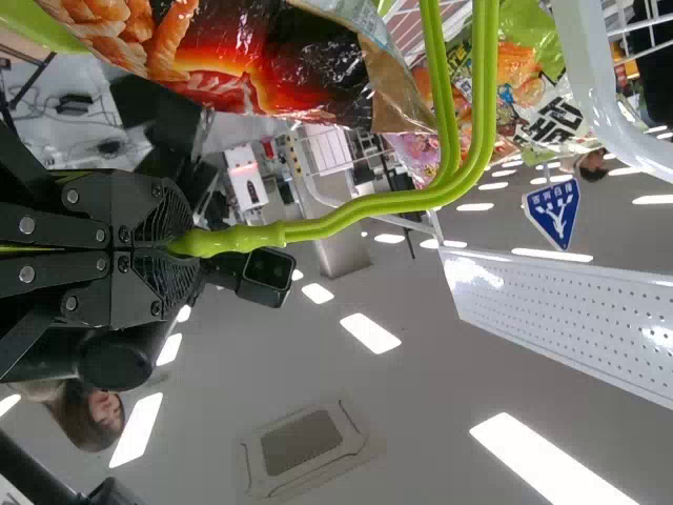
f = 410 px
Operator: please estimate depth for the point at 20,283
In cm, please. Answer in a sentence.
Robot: From the viewpoint of this photo, the point at 20,283 is 10.9 cm away.
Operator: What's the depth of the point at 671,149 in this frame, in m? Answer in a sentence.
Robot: Looking through the camera, the point at 671,149 is about 0.210 m away.
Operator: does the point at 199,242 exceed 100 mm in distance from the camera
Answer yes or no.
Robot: Yes.
